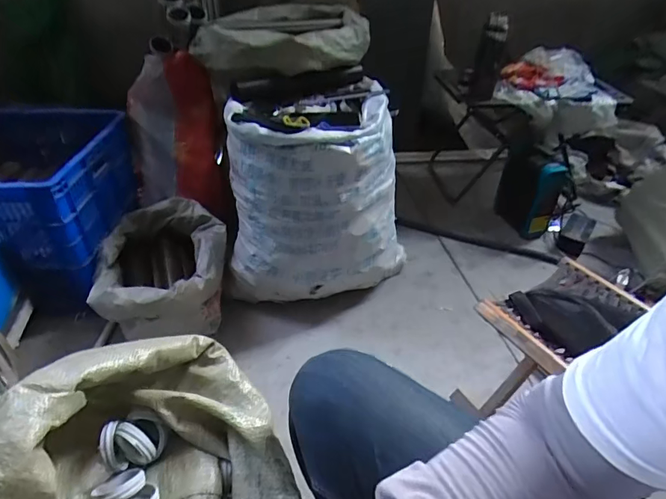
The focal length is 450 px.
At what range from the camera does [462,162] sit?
181.2cm

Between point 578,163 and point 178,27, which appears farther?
point 578,163

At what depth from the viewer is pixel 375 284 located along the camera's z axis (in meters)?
1.24

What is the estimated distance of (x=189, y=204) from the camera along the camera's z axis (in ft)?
4.03

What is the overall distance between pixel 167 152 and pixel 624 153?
63.70 inches

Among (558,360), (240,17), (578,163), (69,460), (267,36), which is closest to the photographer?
(69,460)

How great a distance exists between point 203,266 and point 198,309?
0.363ft

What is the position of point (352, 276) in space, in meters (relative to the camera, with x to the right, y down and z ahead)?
(0.049, 0.069, 1.128)

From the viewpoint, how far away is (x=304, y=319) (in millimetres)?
1201

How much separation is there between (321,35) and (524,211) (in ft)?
2.48

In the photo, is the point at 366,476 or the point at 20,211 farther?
the point at 20,211

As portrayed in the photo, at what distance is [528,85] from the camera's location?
132.8 cm

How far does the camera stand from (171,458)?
55.6cm

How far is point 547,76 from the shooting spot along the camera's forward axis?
1.36 m

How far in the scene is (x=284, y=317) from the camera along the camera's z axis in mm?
1193

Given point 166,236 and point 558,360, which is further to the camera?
point 166,236

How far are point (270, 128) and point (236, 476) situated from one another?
0.63 meters

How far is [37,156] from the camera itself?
1529 millimetres

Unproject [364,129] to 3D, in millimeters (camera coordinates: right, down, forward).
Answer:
(65, -249, 928)

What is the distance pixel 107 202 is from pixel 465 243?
106.5 centimetres

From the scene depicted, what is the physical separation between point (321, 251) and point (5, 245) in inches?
29.48

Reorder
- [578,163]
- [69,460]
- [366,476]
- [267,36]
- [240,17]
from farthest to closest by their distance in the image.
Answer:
[578,163] → [240,17] → [267,36] → [69,460] → [366,476]

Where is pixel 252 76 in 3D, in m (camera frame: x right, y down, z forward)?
(-0.209, -0.449, 1.144)
